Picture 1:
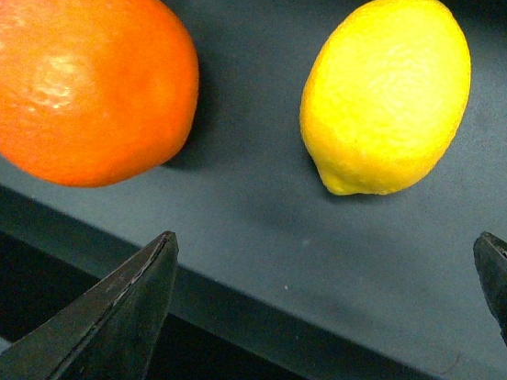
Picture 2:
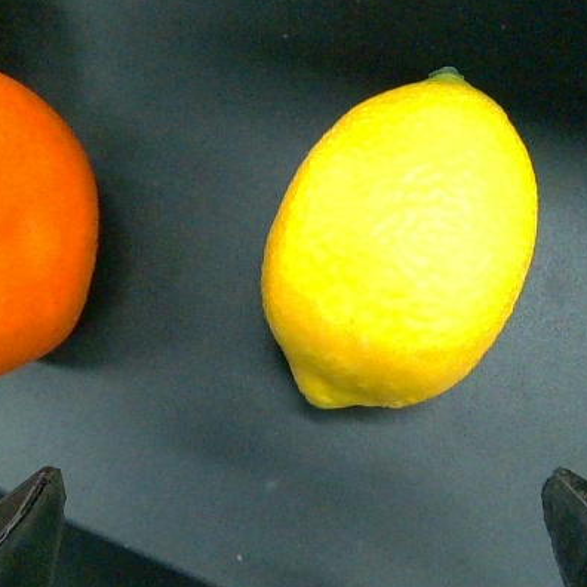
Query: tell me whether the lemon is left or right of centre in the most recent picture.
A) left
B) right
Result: B
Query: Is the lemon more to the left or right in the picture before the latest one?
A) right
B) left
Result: A
